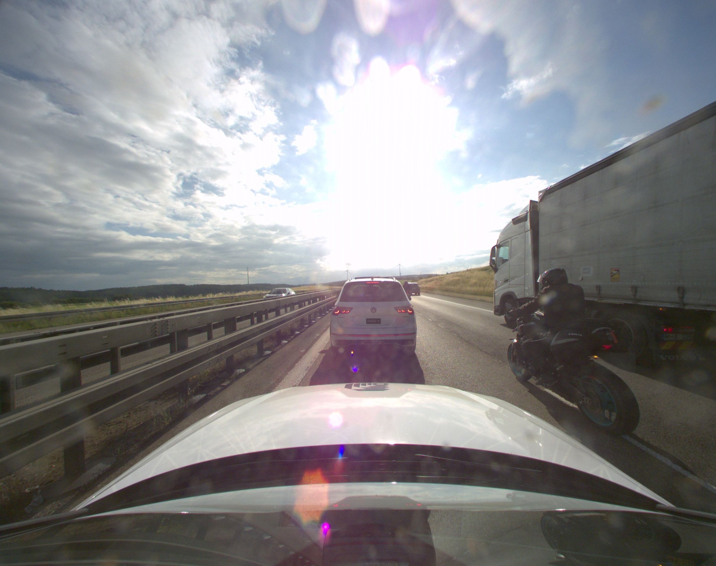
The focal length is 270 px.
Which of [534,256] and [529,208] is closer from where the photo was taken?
[534,256]

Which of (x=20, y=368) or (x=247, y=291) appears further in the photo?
(x=247, y=291)

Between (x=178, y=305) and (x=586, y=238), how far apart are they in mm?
26994

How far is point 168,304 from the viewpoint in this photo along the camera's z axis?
71.2 ft

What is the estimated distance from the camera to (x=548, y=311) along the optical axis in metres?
2.98

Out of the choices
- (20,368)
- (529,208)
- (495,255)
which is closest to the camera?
(20,368)

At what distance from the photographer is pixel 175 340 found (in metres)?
3.63

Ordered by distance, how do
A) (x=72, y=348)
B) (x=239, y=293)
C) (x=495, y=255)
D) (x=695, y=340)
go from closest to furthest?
(x=72, y=348), (x=695, y=340), (x=495, y=255), (x=239, y=293)

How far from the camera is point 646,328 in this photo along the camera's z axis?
7.41 ft

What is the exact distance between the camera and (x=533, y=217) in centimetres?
782

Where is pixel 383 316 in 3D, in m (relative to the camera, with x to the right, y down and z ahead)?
(0.40, 0.67, 5.21)

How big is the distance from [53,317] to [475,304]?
24.2 metres

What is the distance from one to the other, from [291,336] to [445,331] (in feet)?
15.7

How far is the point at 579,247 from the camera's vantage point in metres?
5.95

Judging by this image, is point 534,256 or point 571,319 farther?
point 534,256

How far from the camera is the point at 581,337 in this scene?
268 centimetres

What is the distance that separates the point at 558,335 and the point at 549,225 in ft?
16.9

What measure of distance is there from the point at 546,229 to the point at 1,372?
13.1 m

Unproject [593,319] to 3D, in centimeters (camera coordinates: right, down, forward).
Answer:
(226, 37, 263)

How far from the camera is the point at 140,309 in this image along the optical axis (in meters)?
19.1

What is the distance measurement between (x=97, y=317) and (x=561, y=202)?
22898mm

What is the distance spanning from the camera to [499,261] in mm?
9659

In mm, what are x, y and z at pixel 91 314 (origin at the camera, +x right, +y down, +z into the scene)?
(-16027, 1917, 15812)
